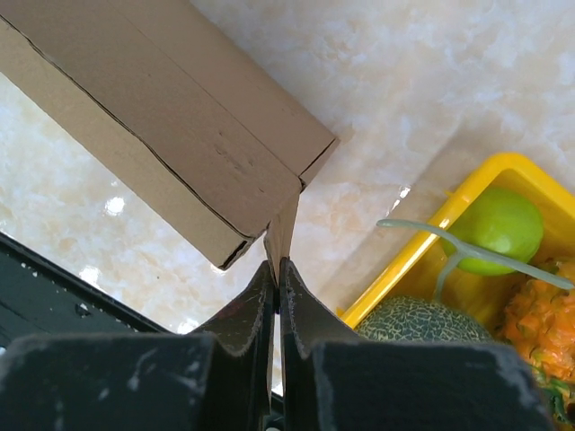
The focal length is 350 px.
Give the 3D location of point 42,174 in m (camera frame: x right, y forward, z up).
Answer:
(-0.261, 0.371, 0.047)

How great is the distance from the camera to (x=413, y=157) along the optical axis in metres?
0.318

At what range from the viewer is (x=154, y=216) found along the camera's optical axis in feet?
1.195

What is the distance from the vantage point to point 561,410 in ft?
0.870

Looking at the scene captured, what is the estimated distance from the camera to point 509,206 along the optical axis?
0.257 meters

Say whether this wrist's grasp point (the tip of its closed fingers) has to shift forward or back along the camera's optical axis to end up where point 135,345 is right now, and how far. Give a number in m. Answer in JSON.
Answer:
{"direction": "back", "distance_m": 0.116}

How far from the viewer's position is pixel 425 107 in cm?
30.7

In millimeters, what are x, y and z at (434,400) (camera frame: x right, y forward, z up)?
(13, 30, -16)

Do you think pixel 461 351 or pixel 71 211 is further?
pixel 71 211

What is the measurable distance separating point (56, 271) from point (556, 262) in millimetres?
489

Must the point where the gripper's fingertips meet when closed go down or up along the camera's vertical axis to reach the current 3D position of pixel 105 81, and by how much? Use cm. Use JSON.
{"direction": "up", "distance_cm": 9.1}

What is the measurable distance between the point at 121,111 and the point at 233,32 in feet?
0.610

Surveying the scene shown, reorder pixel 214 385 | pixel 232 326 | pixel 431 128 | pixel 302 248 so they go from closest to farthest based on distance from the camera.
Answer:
1. pixel 214 385
2. pixel 232 326
3. pixel 431 128
4. pixel 302 248

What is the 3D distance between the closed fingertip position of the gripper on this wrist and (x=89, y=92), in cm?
12.6

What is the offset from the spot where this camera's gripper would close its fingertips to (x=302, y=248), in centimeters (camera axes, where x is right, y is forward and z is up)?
(1.8, 20.1, -0.9)

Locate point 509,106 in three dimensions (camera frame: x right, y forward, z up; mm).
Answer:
(191, 298, 96)

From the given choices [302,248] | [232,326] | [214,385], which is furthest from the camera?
[302,248]

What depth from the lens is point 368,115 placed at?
1.034ft

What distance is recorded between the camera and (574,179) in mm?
304

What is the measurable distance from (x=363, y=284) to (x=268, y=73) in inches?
8.65

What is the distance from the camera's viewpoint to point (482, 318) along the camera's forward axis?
338 mm

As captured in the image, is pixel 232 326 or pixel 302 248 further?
pixel 302 248

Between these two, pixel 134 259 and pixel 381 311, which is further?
pixel 134 259

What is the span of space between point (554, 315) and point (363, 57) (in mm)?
250

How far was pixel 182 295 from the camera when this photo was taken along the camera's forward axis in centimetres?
37.9

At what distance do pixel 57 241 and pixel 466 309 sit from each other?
1.431 ft

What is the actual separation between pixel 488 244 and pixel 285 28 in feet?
0.806
